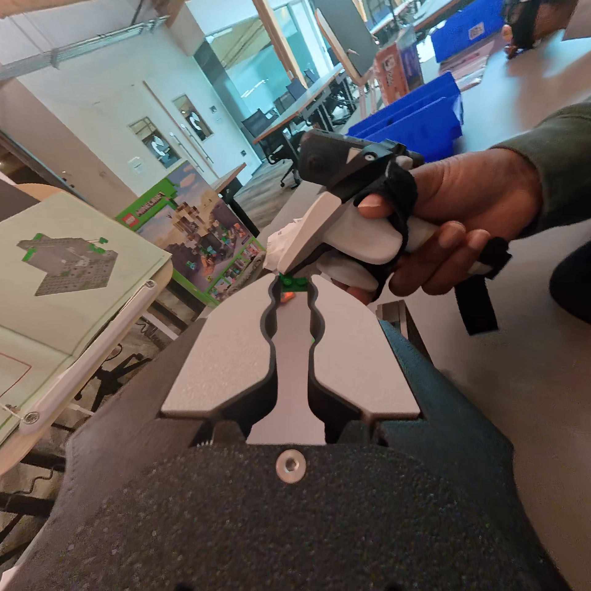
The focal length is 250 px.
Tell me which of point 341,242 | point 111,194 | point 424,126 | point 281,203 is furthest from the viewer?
point 111,194

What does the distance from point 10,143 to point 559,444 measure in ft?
5.965

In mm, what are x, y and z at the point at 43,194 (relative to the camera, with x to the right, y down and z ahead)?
(-365, -146, 359)

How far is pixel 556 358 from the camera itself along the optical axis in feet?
0.641

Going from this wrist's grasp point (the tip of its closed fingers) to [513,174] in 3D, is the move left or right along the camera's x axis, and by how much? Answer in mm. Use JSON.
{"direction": "right", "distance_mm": 148}

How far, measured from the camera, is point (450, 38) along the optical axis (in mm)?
934

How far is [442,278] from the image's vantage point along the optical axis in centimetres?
16.9

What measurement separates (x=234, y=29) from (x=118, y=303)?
668.9 centimetres

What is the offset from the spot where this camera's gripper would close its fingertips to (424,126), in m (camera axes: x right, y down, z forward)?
(0.242, -0.307, 0.321)

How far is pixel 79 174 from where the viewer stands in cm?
409.5

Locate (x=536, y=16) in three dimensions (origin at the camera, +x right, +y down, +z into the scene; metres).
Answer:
(0.521, -0.603, 0.536)

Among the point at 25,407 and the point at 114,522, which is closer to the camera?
the point at 114,522

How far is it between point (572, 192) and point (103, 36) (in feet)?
19.223

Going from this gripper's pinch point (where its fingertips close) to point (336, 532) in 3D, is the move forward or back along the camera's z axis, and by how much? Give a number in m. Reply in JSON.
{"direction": "back", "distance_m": 0.103}

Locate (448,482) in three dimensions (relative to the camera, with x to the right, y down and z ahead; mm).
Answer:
(29, 36, 47)

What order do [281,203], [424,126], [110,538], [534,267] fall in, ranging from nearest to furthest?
[110,538]
[534,267]
[424,126]
[281,203]

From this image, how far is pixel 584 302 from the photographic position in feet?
0.649

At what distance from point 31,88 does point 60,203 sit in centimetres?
507.5

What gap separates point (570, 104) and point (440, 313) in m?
0.436

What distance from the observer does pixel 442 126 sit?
454 mm

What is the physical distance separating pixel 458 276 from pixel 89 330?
1.309 feet

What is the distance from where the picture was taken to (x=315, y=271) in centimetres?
17.5

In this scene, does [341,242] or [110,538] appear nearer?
[110,538]

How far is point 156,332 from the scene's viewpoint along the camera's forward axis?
2.670 m

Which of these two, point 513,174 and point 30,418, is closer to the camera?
point 513,174

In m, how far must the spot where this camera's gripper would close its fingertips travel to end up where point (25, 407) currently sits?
0.330

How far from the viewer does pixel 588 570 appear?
0.131 metres
